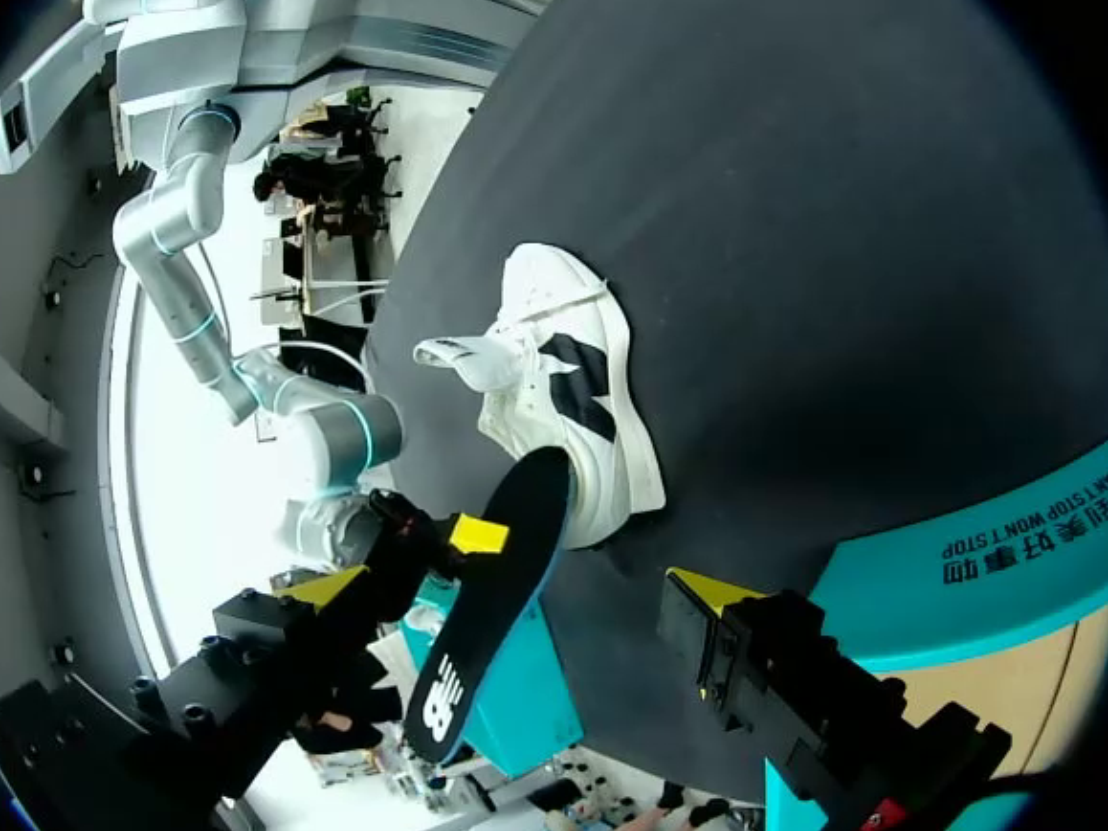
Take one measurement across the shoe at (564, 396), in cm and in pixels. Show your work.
True span ~ 13.8 cm
Opposite edges: (503, 447), (628, 345)
Apparent span = sqrt((628 - 503)**2 + (447 - 345)**2) = 161 px
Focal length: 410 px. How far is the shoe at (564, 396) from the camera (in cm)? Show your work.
Distance = focal length * true span / apparent span = 410 * 13.8 / 161 = 35.1 cm
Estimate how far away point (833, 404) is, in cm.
20.4
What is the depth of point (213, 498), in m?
2.44
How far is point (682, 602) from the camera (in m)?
0.08
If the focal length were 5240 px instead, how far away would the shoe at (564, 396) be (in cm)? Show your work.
Distance = focal length * true span / apparent span = 5240 * 13.8 / 161 = 449.1 cm
